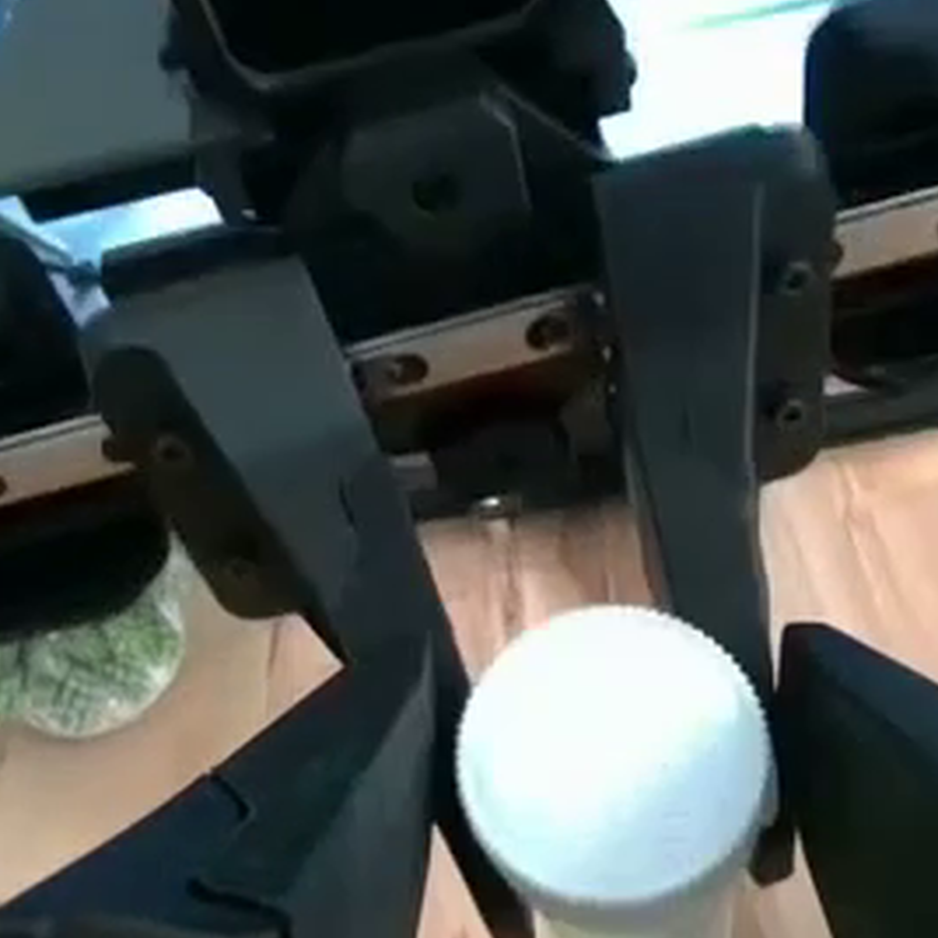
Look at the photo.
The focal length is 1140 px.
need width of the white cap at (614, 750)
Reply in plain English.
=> Looks like 2.6 centimeters.
